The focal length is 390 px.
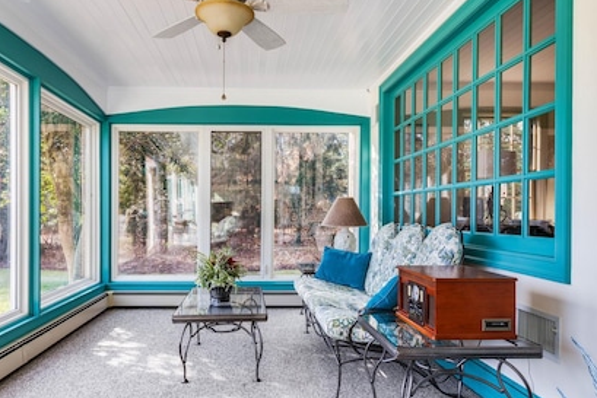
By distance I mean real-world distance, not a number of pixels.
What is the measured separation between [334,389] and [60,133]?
353 centimetres

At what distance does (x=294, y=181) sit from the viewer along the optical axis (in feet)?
17.0

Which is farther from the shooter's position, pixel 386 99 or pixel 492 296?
pixel 386 99

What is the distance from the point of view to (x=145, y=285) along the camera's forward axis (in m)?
4.67

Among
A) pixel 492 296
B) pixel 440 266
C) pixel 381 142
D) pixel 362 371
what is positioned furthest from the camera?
pixel 381 142

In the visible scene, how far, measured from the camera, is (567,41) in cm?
208

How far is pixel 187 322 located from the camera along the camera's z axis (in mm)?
2575

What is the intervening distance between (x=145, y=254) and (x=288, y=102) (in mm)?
2675

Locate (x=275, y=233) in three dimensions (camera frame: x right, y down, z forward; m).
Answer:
(-0.33, 0.47, 5.08)

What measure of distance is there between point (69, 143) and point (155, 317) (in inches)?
84.1

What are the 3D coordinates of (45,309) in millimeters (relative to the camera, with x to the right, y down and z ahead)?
(-2215, 971, 3128)

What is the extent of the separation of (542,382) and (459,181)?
150cm

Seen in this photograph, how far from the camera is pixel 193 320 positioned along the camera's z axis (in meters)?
2.52

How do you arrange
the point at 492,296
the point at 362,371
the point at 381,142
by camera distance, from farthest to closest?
the point at 381,142, the point at 362,371, the point at 492,296

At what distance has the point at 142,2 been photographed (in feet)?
9.37

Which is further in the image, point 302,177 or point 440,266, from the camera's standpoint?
point 302,177

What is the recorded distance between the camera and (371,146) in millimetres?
5072

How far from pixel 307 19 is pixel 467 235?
6.70 feet

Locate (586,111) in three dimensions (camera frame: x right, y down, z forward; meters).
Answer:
(1.26, -0.38, 1.96)

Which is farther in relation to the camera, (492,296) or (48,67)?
(48,67)

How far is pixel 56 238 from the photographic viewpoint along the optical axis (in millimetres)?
3602

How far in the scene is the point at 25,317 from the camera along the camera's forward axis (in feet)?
9.36

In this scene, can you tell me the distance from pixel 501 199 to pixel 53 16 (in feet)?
11.5
